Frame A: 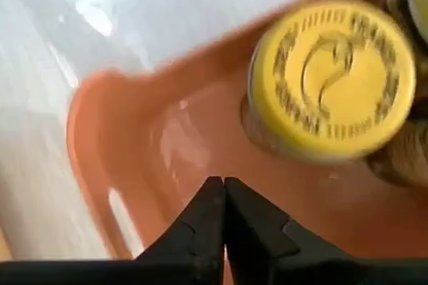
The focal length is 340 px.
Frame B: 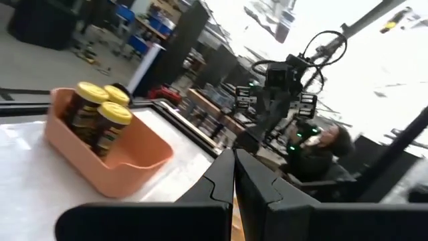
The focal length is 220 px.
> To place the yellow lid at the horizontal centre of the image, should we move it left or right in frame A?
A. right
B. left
B.
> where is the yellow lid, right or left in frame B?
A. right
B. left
B.
